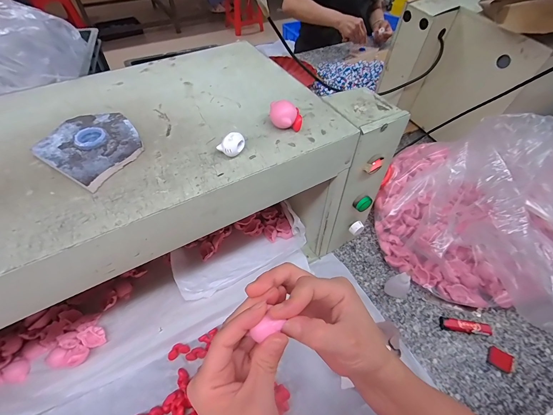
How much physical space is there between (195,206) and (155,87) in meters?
0.211

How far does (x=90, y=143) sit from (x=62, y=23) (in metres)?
0.671

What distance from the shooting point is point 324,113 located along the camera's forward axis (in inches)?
13.42

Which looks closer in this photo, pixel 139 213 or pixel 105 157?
pixel 139 213

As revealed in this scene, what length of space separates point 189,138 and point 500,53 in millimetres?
644

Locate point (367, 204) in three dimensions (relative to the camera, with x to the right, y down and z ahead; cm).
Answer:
(14.4, -0.4, 44.4)

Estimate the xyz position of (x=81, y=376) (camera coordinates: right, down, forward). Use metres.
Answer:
(-0.274, 0.238, 0.394)

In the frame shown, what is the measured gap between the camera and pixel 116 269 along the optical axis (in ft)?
0.856

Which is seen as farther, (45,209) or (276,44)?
(276,44)

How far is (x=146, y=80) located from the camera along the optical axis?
0.384m

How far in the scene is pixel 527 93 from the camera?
0.862 metres

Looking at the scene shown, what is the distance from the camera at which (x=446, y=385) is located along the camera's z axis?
411mm

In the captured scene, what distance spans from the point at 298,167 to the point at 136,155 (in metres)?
0.165

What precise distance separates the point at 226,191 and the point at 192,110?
13.6cm

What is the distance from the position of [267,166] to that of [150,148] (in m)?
0.124

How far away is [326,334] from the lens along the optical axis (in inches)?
8.07

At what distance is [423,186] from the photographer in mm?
518

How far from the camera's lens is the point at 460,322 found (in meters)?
0.456

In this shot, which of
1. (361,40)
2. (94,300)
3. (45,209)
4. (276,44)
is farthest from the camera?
(276,44)

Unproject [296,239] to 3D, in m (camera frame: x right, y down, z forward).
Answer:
(0.038, 0.062, 0.549)

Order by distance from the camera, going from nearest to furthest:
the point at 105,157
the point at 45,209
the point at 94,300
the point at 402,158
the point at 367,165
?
the point at 45,209
the point at 105,157
the point at 367,165
the point at 94,300
the point at 402,158

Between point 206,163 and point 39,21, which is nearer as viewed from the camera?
point 206,163

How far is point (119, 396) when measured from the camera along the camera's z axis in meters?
0.396
